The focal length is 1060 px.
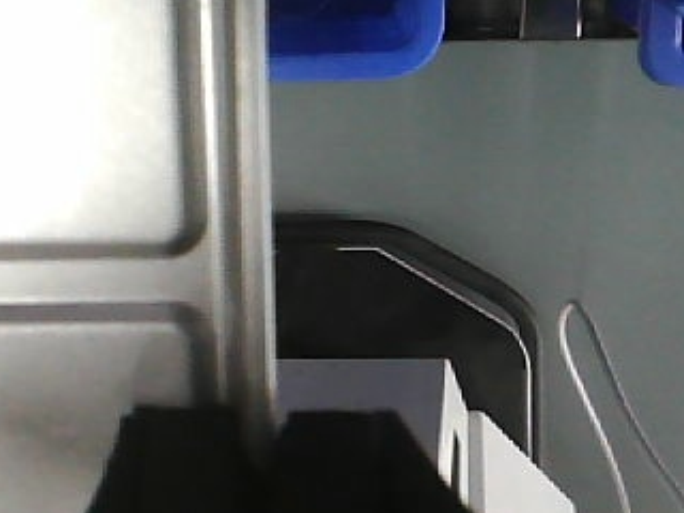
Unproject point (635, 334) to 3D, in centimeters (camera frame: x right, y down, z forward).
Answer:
(28.0, 7.4, 105.4)

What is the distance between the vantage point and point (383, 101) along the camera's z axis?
0.919 meters

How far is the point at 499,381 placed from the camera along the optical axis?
0.915 meters

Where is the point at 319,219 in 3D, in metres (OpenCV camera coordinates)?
(-0.021, -0.034, 0.972)

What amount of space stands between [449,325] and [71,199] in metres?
0.819

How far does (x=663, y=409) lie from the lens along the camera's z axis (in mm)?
1086

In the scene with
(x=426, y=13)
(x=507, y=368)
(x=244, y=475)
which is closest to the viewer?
(x=244, y=475)

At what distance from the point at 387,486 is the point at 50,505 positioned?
5.1 centimetres

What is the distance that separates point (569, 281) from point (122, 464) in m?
0.963

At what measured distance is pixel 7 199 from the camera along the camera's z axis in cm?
11.6

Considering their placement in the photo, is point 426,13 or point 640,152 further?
point 640,152

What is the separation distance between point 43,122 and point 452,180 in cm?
77.7

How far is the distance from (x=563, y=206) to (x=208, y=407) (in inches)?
34.59

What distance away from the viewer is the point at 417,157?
0.888 metres

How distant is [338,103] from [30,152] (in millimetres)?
837

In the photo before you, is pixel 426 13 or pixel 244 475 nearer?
pixel 244 475

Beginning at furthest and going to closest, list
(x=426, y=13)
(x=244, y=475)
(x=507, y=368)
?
1. (x=507, y=368)
2. (x=426, y=13)
3. (x=244, y=475)

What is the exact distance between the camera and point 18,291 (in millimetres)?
119

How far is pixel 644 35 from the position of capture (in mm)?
587

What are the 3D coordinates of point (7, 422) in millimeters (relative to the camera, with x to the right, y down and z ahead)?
(-41, 20, 127)

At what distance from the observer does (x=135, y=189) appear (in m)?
0.117

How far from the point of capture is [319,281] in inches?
36.76

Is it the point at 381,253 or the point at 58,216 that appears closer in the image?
the point at 58,216
